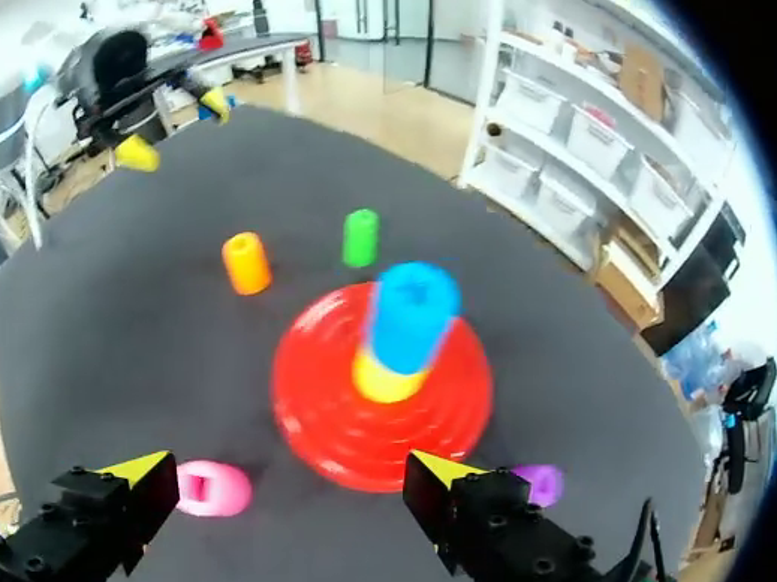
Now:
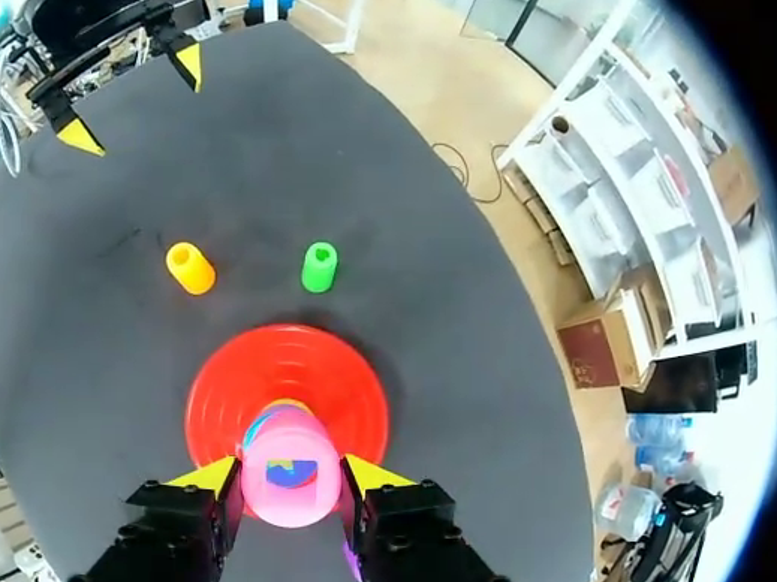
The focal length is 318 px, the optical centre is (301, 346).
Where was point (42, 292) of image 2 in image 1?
[78, 336]
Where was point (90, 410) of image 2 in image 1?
[147, 437]
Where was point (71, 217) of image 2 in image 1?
[102, 268]
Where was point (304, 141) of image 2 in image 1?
[305, 172]
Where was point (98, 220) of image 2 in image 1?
[132, 263]
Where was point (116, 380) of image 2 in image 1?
[176, 395]
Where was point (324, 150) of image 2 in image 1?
[324, 174]
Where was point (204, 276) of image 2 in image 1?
[260, 267]
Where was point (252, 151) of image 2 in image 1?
[265, 187]
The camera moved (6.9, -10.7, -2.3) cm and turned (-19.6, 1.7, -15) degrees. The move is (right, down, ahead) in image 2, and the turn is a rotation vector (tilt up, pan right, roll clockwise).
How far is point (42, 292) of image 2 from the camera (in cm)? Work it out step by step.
Match in image 1: (78, 336)
Lens distortion: too large to triangulate
Estimated depth ≈ 27.5 cm
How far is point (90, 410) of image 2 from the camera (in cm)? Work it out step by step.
Match in image 1: (147, 437)
Lens distortion: too large to triangulate
Estimated depth ≈ 26.3 cm
